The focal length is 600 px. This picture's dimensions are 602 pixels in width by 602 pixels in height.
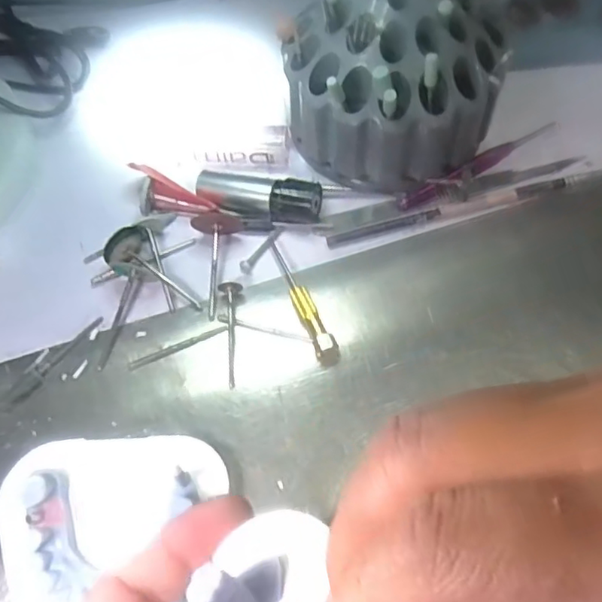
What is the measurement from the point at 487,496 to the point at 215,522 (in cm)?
9.7

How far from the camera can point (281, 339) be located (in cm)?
25.5

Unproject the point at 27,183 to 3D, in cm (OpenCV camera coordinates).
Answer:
(-14.0, -6.0, 30.6)

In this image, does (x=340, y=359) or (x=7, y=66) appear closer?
(x=340, y=359)

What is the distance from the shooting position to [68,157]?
12.42 inches

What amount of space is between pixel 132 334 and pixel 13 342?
0.054 meters

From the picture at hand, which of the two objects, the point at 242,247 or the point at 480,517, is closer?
the point at 480,517

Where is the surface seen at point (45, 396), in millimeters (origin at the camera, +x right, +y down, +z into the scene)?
(-105, 39, 246)

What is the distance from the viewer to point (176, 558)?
0.166 m

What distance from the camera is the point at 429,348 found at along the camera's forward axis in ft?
0.821

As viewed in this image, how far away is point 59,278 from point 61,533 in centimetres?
12.0

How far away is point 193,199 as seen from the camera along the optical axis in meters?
0.287

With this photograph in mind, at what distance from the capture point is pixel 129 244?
27.1 cm

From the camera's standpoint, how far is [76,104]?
0.332 meters

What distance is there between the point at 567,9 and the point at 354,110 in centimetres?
17.4

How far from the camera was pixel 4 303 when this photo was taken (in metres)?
0.272

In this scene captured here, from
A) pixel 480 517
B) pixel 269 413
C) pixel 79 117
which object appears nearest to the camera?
pixel 480 517

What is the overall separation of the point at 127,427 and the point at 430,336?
5.11 inches

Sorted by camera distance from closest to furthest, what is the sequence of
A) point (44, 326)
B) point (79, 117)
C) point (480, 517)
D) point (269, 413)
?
point (480, 517) → point (269, 413) → point (44, 326) → point (79, 117)

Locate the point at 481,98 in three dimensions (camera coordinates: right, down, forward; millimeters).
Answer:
(81, -90, 267)

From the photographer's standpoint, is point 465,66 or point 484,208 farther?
point 484,208

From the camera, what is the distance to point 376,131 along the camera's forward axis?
262mm

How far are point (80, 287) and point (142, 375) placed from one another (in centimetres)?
5.5
